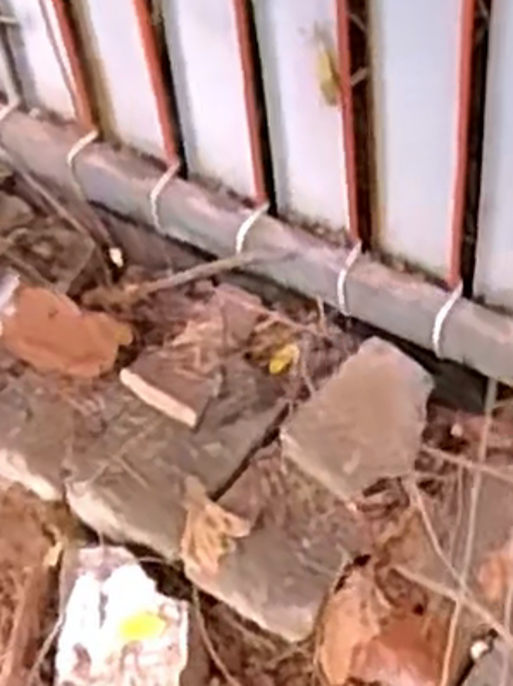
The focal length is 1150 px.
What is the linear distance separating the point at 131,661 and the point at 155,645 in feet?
0.08

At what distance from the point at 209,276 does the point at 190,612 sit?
1.014 ft

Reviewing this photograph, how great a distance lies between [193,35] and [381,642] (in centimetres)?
53.2

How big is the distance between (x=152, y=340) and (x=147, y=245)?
105 mm

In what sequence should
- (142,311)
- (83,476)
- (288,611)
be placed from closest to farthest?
(288,611), (83,476), (142,311)

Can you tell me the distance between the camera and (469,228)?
38.04 inches

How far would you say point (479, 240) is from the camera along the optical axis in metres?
0.94

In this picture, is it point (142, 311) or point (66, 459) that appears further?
point (142, 311)

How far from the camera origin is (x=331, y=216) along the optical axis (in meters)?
1.02

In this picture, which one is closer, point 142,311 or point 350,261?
point 350,261

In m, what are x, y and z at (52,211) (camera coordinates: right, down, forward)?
(-0.202, -0.130, 1.183)

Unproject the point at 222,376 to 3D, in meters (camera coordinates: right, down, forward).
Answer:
(-0.028, 0.029, 0.983)

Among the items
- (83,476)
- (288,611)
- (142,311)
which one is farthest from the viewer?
(142,311)

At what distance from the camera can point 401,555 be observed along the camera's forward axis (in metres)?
0.88

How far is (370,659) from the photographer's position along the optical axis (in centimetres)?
87.8

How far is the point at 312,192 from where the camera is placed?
1.00 metres

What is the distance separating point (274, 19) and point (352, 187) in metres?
0.16

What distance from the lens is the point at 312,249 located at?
39.90 inches

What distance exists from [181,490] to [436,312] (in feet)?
0.85

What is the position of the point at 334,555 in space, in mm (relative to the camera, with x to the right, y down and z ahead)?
(63, 171, 911)

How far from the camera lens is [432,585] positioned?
86.8cm

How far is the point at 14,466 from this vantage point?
1.03 metres
